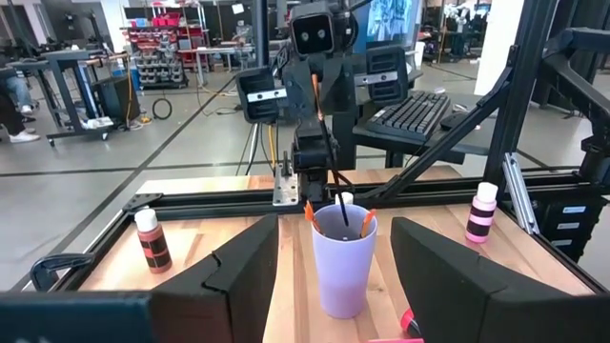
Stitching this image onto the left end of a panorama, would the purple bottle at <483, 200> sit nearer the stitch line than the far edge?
yes

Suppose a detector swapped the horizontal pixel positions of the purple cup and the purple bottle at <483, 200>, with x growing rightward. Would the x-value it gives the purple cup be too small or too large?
too large

